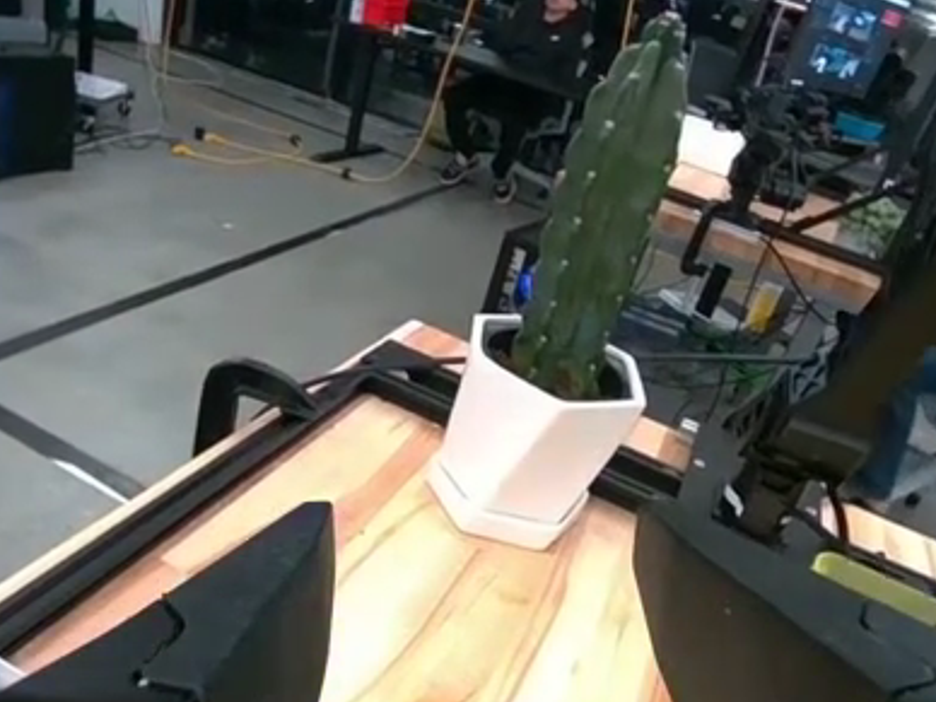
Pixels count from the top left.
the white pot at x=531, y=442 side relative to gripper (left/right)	right
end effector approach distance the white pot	41.0 cm
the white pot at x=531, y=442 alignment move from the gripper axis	right: 6.1 cm / down: 15.8 cm
